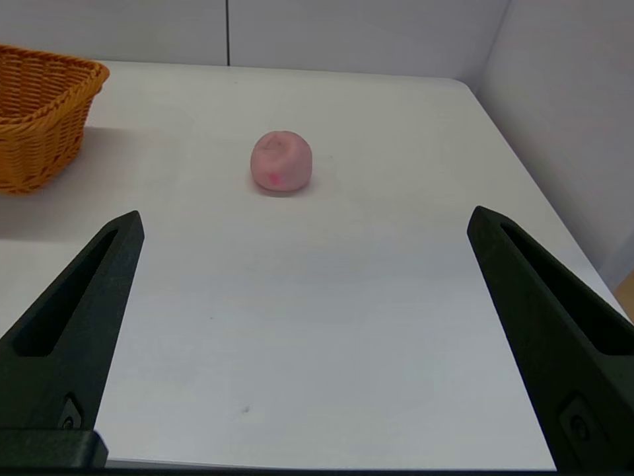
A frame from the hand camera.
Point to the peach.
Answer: 281,160
